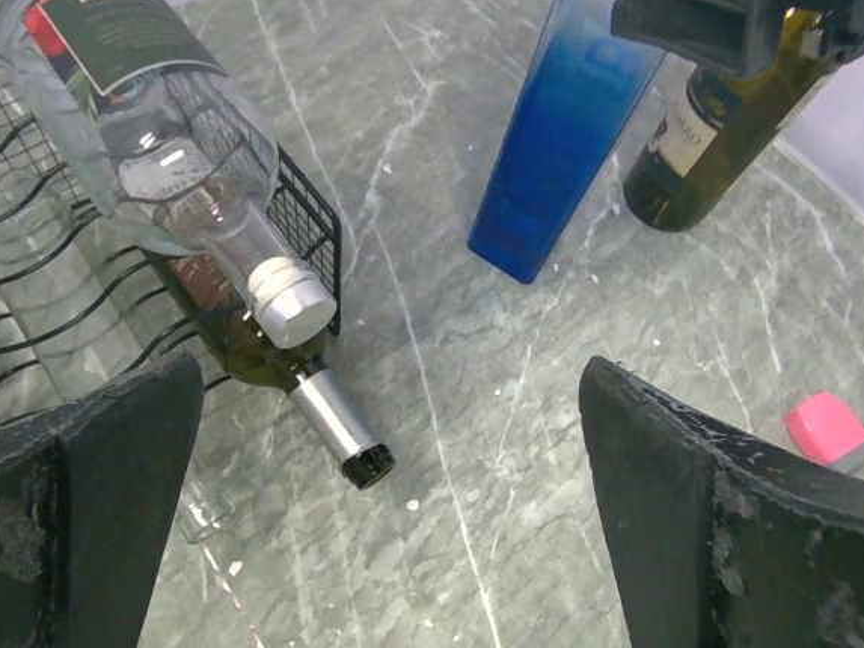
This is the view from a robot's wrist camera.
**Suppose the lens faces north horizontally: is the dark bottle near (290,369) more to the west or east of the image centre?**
west

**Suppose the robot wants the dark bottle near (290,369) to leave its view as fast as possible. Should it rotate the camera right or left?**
right

